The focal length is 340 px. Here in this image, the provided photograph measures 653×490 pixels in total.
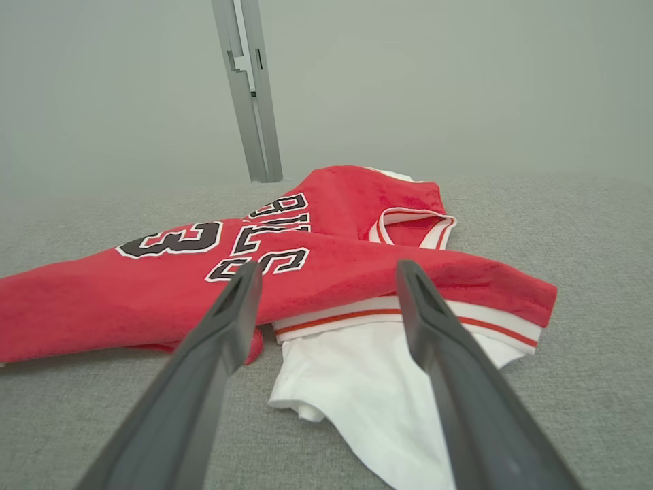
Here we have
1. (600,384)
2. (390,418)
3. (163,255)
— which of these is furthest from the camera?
(163,255)

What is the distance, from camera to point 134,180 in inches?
30.18

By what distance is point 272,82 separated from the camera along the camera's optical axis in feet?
2.108

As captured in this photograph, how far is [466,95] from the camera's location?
64.1 cm

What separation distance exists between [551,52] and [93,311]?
0.776 m

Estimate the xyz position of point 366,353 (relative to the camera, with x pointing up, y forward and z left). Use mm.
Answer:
(-65, 201, -24)

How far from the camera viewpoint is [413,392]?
173mm

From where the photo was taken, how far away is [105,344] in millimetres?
201

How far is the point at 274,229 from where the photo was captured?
0.266 m

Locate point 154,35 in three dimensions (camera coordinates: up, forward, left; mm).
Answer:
(388, 599, 318)

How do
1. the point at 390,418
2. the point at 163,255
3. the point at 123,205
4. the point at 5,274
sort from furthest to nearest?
the point at 123,205, the point at 5,274, the point at 163,255, the point at 390,418

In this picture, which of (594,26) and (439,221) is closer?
(439,221)

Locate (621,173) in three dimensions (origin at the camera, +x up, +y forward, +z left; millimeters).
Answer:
(152, 716, -629)

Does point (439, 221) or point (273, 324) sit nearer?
point (273, 324)

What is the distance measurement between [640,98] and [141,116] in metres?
0.986

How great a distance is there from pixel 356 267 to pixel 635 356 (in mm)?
178

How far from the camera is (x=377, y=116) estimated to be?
671 mm

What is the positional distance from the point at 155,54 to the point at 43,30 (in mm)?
221

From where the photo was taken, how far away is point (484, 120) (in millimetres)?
667

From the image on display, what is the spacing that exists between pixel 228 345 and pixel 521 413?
63 mm

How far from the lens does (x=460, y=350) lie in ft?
0.242

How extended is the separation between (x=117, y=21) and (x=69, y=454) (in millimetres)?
713

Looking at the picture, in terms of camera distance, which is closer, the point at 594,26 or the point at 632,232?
the point at 632,232
